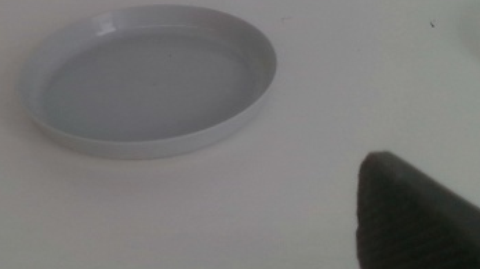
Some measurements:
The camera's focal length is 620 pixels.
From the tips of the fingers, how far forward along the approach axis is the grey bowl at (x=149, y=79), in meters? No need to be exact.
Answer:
It's 0.33 m.
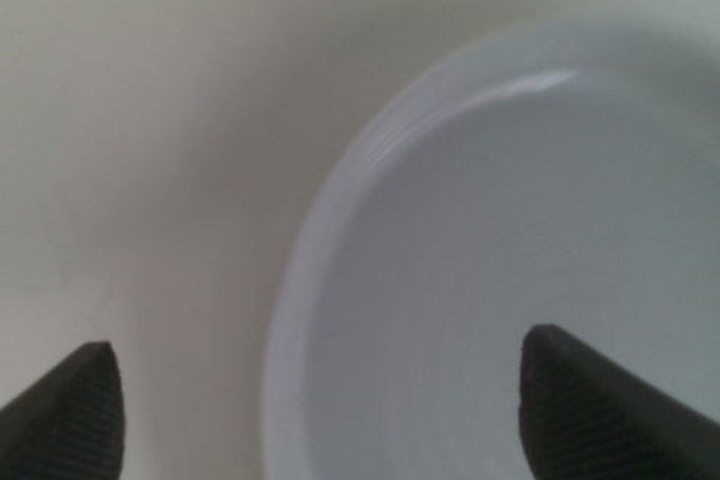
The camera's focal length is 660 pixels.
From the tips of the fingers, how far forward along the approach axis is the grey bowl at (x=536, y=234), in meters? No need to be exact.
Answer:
It's 0.08 m.
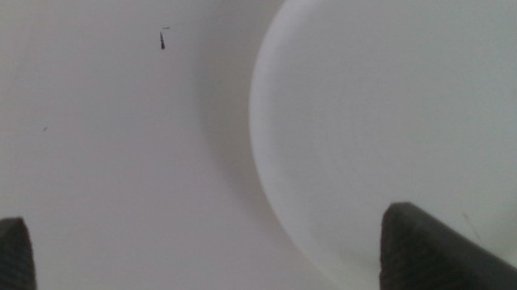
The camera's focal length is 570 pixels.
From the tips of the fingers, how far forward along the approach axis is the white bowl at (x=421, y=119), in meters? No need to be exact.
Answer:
It's 0.18 m.
